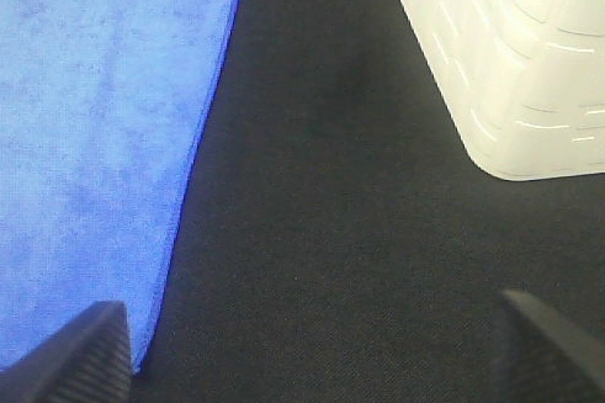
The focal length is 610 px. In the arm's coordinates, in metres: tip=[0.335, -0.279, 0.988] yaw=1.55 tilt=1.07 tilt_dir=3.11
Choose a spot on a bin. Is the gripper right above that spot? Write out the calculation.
Bin: at (551, 30)
Spot straight below the gripper: below the image
Gap right in the image ~ 0.141 m
Gap up in the image ~ 0.229 m
Image right, in the arm's axes = (cos(yaw), sin(yaw)) = (cos(1.55), sin(1.55)) = (0.021, 1.000)
Image up, in the arm's axes = (-sin(yaw), cos(yaw)) = (-1.000, 0.021)
Move = gap right * image right + gap up * image up = 0.141 * (0.021, 1.000) + 0.229 * (-1.000, 0.021) = (-0.226, 0.146) m
New position = tip + move = (0.335, -0.279) + (-0.226, 0.146) = (0.109, -0.133) m
Length of the move = sqrt((-0.226)**2 + 0.146**2) = 0.269 m
Lined up (within 0.02 m)? 0.269 >= 0.02, so no
